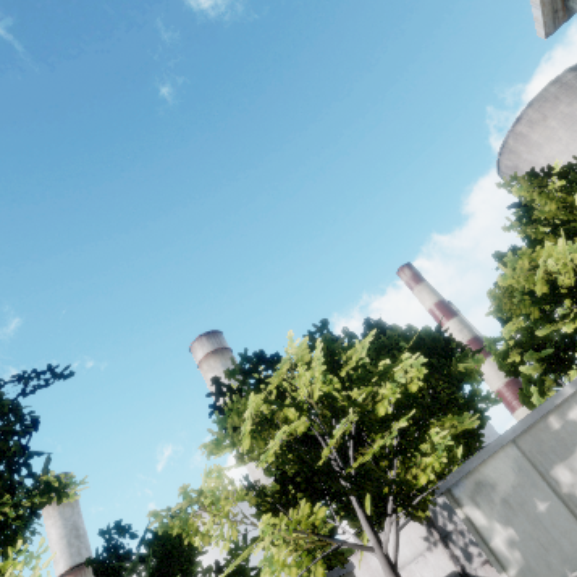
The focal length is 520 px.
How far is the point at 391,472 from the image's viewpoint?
39.1 ft

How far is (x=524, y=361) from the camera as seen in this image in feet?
74.2

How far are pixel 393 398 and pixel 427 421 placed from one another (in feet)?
3.48

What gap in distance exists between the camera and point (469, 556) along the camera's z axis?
14445 mm

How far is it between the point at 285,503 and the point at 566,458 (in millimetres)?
6705

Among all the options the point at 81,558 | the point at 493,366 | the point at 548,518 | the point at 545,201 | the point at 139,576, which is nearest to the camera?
the point at 548,518

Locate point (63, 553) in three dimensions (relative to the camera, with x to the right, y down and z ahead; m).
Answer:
(-33.07, 38.11, 80.97)

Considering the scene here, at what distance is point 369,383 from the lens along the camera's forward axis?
11.4m

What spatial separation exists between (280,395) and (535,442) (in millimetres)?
5227

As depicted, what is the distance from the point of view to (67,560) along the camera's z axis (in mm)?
80493

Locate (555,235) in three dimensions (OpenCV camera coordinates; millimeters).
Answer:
(8889, -1900, 17248)

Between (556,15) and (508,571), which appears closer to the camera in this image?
(508,571)

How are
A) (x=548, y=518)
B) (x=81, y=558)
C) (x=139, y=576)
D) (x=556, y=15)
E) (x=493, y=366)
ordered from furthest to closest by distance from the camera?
(x=81, y=558), (x=493, y=366), (x=139, y=576), (x=556, y=15), (x=548, y=518)

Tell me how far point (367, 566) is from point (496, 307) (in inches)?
329

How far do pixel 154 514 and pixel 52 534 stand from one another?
8458 cm

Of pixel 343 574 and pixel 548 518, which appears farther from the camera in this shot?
pixel 343 574

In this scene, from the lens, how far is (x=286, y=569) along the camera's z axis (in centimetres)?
1096

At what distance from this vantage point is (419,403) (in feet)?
35.6

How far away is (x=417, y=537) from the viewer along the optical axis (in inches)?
596

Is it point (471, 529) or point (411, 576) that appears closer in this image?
point (471, 529)

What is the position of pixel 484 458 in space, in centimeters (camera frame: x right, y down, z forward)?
(403, 340, 1123)

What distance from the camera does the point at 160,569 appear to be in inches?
850

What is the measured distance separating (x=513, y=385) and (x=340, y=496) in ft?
223
